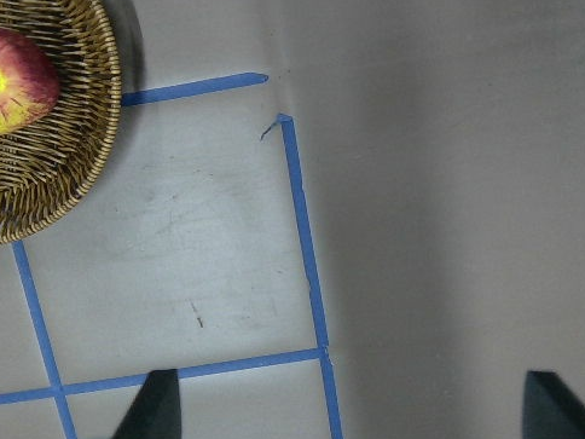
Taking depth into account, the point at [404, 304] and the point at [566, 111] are 20cm apart.
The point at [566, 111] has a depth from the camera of 43cm.
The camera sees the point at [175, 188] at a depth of 45cm.
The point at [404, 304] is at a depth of 47cm.
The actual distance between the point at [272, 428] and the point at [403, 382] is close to 12cm.
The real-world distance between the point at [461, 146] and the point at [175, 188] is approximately 23cm.
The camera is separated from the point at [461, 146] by 44cm.
